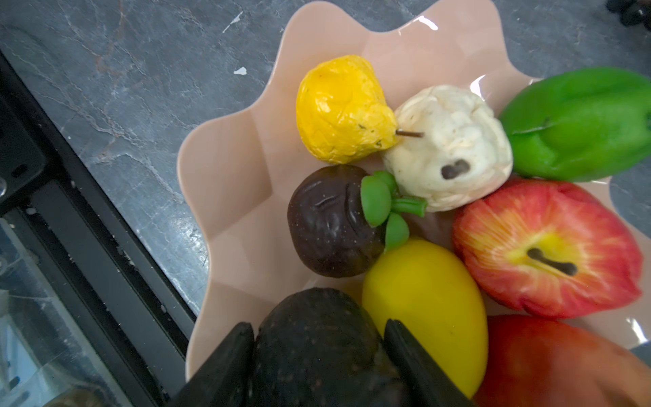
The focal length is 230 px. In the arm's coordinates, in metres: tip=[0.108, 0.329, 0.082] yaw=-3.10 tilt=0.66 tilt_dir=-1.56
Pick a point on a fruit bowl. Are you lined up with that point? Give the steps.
Fruit bowl: pixel (225, 169)
Where the gripper would land if it went straight down: (313, 296)
Offset right in the picture ≈ -0.047 m
Offset up in the picture ≈ 0.071 m
Picture right, in the arm's axes = (cos(yaw), sin(yaw)) = (cos(-3.10), sin(-3.10)) = (-0.999, -0.042)
Picture up, in the arm's axes = (-sin(yaw), cos(yaw)) = (0.042, -0.999)
Move = offset right × picture right + offset up × picture up = -0.047 × (-0.999, -0.042) + 0.071 × (0.042, -0.999) = (0.050, -0.069) m
New position = tip + move = (0.108, 0.329) + (0.050, -0.069) = (0.158, 0.260) m
Length of the move = √(0.050² + (-0.069)²) = 0.085 m
Lined up (within 0.02 m)? 0.085 ≥ 0.02, so no
